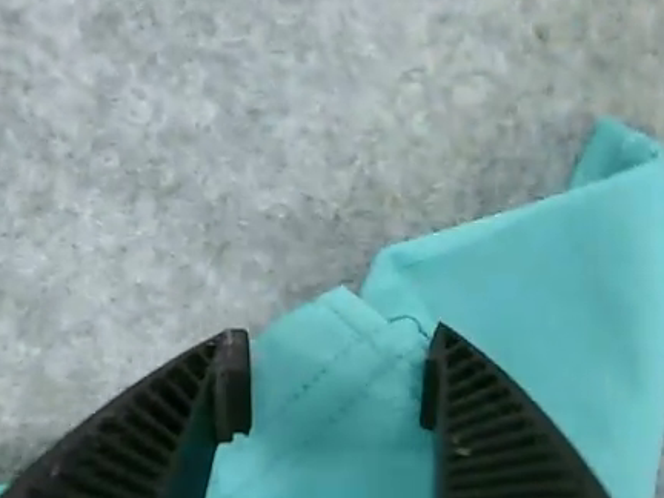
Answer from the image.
**I want to know how far point (511, 46) is from the camera. Measure in millimeters.**
It's 148 millimetres away.

**please estimate depth for point (512, 200)
Measure in millimeters.**
Depth: 158 millimetres.

**Judging from the image, how far is point (646, 444) from point (512, 341) in millimeters?**
It comes to 36 millimetres.

**Where along the depth axis is point (206, 112), counting from the camera in millimeters?**
The depth is 138 millimetres.

**Estimate how far from the lens point (646, 444) is. Measure in millimeters.**
Approximately 152 millimetres.

